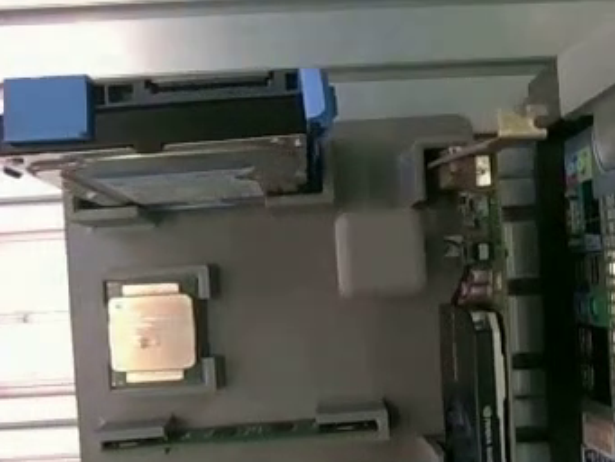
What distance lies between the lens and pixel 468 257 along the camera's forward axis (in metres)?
0.316

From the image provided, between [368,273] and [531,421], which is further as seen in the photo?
[531,421]

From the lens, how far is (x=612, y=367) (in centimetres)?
31.8

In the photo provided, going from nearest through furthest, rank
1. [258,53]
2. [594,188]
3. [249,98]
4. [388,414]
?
[249,98]
[594,188]
[388,414]
[258,53]

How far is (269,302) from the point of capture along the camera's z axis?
370 mm

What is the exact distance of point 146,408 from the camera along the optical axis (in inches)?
14.36

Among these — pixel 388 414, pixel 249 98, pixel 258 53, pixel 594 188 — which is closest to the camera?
pixel 249 98

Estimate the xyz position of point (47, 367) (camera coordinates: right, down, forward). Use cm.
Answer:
(-13.8, 7.3, 37.6)

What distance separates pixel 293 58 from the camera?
38.9 centimetres

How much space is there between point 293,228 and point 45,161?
0.520 ft

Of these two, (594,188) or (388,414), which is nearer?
(594,188)

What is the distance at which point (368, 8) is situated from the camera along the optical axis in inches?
15.43

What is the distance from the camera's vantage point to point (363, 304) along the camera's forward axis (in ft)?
1.215

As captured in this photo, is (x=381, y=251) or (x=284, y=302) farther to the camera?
(x=284, y=302)

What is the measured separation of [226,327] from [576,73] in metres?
0.208

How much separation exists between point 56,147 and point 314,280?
0.175 meters

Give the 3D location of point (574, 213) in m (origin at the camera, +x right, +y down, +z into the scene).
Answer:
(0.133, -0.008, 0.351)

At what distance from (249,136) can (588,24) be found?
9.88 inches

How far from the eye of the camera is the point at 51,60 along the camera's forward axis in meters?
0.389

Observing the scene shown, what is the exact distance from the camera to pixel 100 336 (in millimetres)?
370

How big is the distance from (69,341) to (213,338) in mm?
78

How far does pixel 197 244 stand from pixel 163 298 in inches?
1.34

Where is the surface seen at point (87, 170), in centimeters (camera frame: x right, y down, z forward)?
(-7.6, -2.1, 25.0)
